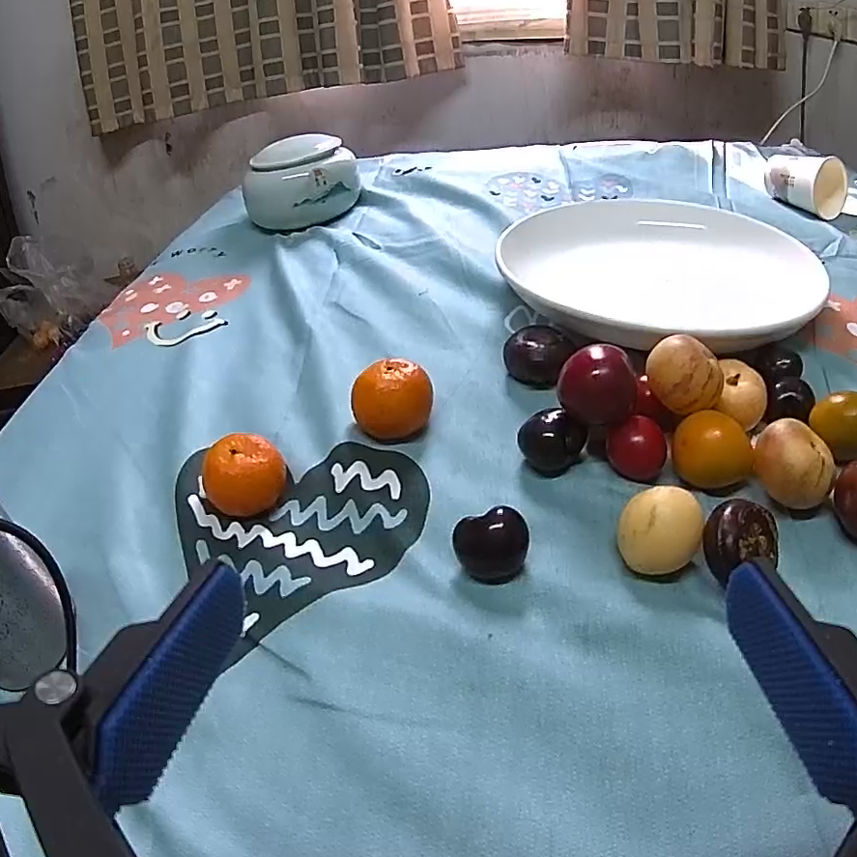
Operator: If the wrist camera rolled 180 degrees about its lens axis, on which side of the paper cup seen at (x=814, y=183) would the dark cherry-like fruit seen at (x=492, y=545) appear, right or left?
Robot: right
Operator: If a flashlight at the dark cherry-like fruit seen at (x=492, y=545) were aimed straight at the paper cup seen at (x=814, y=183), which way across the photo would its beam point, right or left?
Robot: right
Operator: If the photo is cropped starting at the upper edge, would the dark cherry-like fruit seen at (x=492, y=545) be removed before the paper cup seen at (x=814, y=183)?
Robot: no
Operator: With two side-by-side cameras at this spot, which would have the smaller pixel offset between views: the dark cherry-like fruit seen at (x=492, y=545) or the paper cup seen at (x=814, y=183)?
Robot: the paper cup
